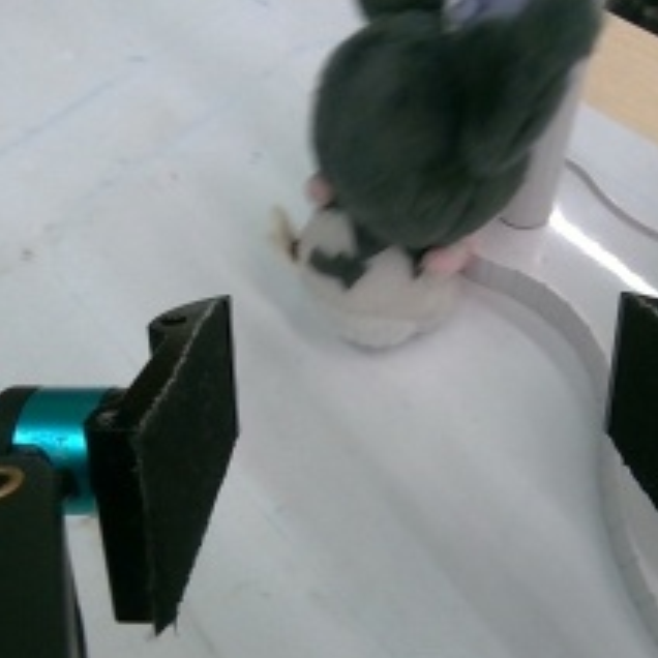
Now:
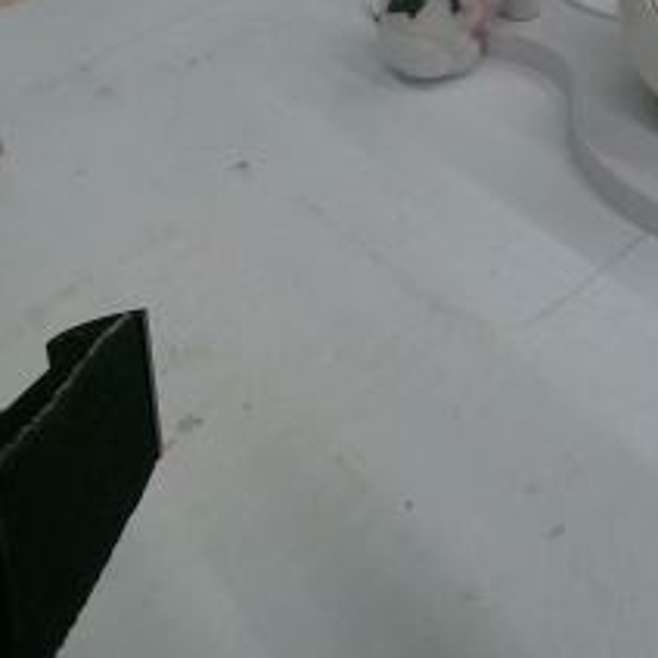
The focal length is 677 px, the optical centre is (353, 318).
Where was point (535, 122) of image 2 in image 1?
[546, 454]
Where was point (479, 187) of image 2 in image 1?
[461, 616]
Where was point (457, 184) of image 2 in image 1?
[427, 606]
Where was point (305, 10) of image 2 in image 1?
[196, 147]
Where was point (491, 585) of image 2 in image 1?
out of view
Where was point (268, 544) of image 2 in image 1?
out of view
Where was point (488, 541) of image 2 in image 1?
out of view
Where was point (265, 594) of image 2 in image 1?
out of view
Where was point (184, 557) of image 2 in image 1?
out of view
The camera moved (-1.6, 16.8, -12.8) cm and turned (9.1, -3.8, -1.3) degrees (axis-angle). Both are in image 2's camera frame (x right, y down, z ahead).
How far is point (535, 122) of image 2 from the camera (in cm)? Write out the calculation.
Match in image 1: (546, 454)
Lens distortion: small
Corrected for the turn = (546, 454) rotated by (-9.1, 3.8, 1.3) degrees = (602, 580)
Shift in y = 580 - 122 = 458 px
Pixels from centre = 580 - 318 = 262 px
Depth = (focal length * move down - pixels from centre * move ahead) / shift = (677 * 16.8 - 262 * (-12.8)) / 458 = (11373.6 - (-3353.6)) / 458 = 14727.2 / 458 = 32.2 cm
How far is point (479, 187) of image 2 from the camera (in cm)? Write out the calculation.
Match in image 1: (461, 616)
Lens distortion: small
Corrected for the turn = (461, 616) rotated by (-9.1, 3.8, 1.3) degrees = (511, 764)
Shift in y = 764 - 187 = 577 px
Pixels from centre = 764 - 318 = 446 px
Depth = (focal length * move down - pixels from centre * move ahead) / shift = (677 * 16.8 - 446 * (-12.8)) / 577 = (11373.6 - (-5708.8)) / 577 = 17082.4 / 577 = 29.6 cm
